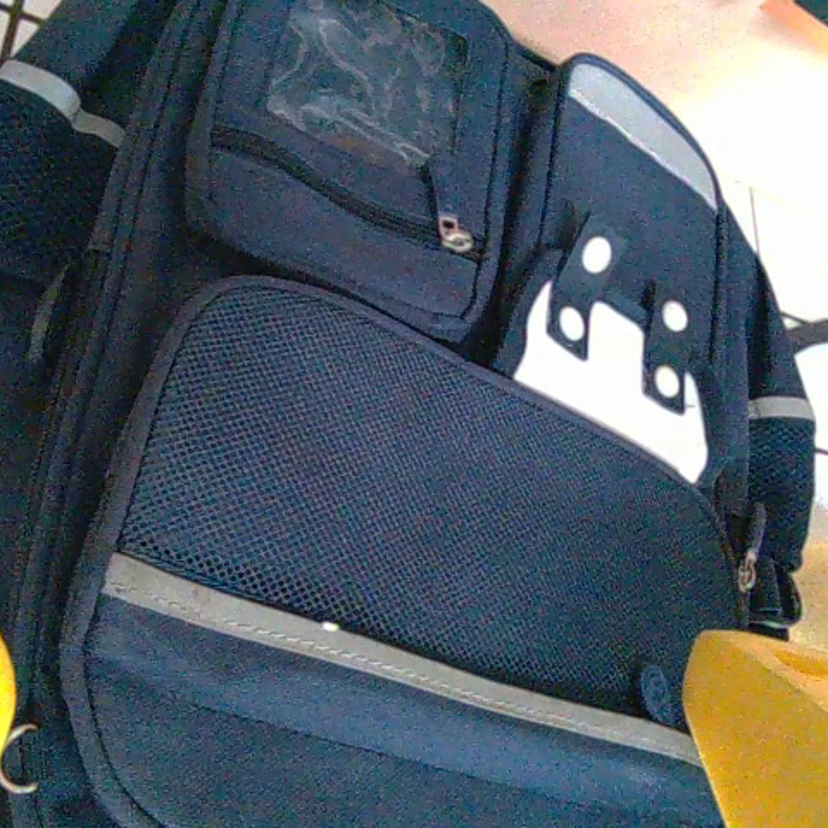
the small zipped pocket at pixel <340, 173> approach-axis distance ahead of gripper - 20 cm
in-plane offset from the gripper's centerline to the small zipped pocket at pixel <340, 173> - left by 0 cm and up by 4 cm
